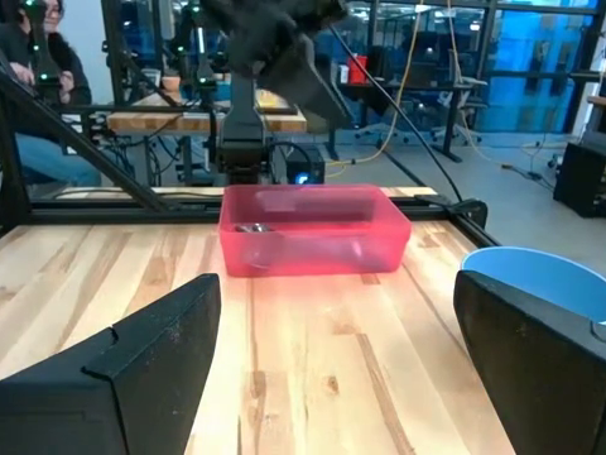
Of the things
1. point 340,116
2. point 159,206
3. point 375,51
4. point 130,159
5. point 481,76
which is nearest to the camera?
point 340,116

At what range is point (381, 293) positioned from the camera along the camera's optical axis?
20.22 inches

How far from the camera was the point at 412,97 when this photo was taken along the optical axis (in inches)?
175.72

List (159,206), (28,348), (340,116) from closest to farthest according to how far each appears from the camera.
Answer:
(340,116) → (28,348) → (159,206)

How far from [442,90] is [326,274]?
13.204 ft

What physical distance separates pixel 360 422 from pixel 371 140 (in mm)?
4612

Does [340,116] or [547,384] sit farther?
[340,116]

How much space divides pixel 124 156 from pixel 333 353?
5.185 feet

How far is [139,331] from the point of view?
0.241ft

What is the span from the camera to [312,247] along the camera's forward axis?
52.7 centimetres

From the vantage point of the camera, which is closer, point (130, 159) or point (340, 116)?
point (340, 116)

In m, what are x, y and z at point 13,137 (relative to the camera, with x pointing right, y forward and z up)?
(-0.434, 0.616, 0.135)

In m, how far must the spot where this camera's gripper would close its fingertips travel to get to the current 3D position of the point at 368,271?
0.457

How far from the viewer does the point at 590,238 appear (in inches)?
106.19

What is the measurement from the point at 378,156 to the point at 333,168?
0.647 metres

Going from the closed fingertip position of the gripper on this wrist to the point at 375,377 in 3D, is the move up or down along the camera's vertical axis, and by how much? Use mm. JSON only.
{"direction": "down", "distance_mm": 122}

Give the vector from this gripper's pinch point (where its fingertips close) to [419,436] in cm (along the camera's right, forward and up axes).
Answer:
(8.2, 22.0, -15.1)

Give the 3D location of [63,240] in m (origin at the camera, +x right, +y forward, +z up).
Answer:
(-0.359, 0.618, -0.020)

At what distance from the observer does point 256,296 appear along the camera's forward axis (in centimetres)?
49.9

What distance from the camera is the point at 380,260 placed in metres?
0.553

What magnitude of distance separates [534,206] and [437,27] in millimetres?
2134

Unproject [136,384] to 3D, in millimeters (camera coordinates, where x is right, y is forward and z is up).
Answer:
(-27, 67, -26)

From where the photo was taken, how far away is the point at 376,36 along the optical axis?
161.92 inches

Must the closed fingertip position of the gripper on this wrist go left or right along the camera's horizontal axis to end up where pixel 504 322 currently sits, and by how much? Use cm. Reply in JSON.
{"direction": "right", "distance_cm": 3.4}

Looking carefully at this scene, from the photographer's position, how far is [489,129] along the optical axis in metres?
4.833

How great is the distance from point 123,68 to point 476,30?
3863mm
